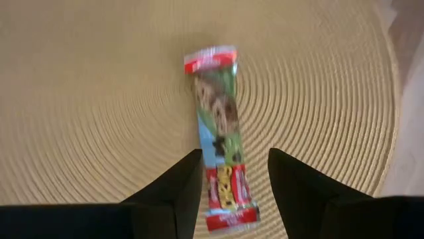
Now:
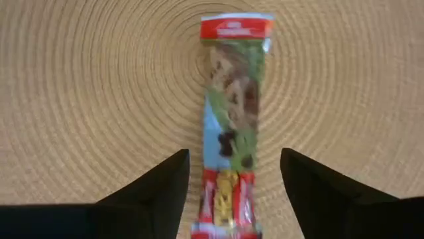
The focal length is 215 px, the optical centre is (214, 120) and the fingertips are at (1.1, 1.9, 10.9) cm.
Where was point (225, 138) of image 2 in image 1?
[217, 142]
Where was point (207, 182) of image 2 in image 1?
[210, 177]
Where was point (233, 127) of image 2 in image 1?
[221, 133]
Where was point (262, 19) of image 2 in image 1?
[228, 52]
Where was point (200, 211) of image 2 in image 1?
[209, 200]
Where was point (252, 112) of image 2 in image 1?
[233, 120]
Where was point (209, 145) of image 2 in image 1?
[207, 150]
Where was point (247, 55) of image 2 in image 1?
[222, 79]
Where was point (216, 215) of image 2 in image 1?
[222, 201]
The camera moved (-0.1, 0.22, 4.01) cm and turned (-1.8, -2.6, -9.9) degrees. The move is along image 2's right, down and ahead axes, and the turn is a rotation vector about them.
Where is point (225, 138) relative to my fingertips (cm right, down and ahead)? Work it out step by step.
Same point in image 1: (217, 142)
Lens distortion: small
With the camera's turn undone = (217, 142) rotated by (1.8, 2.6, 9.9) degrees = (223, 136)
Parallax in x = 223 - 225 = -2 px, too small to triangulate
Depth ≈ 12.1 cm
Right of the camera = (x - centre x) · depth / focal length = (225 - 214) · 12.1 / 215 = 0.6 cm
Down from the camera = (y - centre y) · depth / focal length = (138 - 120) · 12.1 / 215 = 1.0 cm
From the fingertips = (right, down, depth) - fingertips = (0.6, 1.0, 12.1) - (1.1, 1.9, 10.9) = (-0.5, -0.9, 1.2) cm
Is that point where the fingertips would close? maybe
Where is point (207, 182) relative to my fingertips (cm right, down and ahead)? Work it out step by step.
Same point in image 1: (210, 177)
Lens distortion: small
With the camera's turn undone = (210, 177) rotated by (1.8, 2.6, 9.9) degrees = (211, 169)
Parallax in y = 169 - 182 = -13 px
Pixels from centre = 169 - 120 = 49 px
Depth = (focal length · move down - pixels from centre · move ahead) / parallax = (215 · 0.22 - 49 · 4.01) / (-13) = (47.3 - 196.49) / (-13) = -149.19 / (-13) = 11.5 cm
Right of the camera = (x - centre x) · depth / focal length = (207 - 214) · 11.5 / 215 = -0.4 cm
Down from the camera = (y - centre y) · depth / focal length = (182 - 120) · 11.5 / 215 = 3.3 cm
From the fingertips = (right, down, depth) - fingertips = (-0.4, 3.3, 11.5) - (1.1, 1.9, 10.9) = (-1.5, 1.4, 0.6) cm
Is that point where the fingertips would close? maybe
